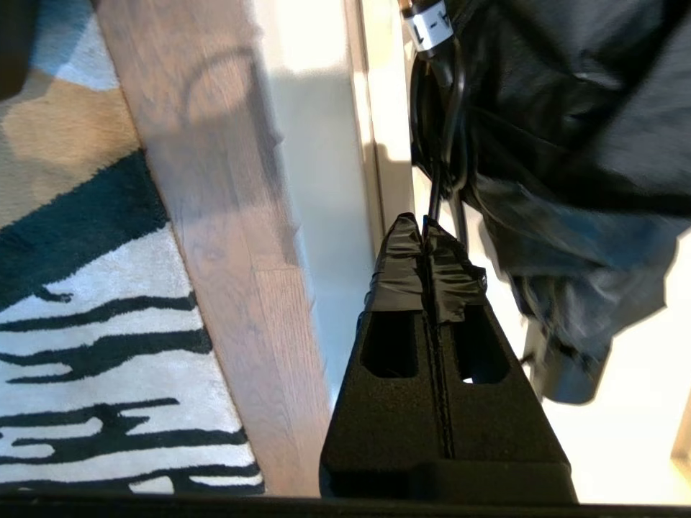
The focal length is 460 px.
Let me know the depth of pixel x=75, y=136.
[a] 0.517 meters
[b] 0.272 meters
[a] 0.517 meters
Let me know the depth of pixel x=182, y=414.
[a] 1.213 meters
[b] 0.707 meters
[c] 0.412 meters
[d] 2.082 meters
[b] 0.707 meters
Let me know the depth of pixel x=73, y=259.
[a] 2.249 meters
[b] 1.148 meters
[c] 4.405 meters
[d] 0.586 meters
[d] 0.586 meters
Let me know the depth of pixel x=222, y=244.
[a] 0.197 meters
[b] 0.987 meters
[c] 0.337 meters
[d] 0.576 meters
[d] 0.576 meters
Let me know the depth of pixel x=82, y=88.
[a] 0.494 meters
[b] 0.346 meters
[a] 0.494 meters
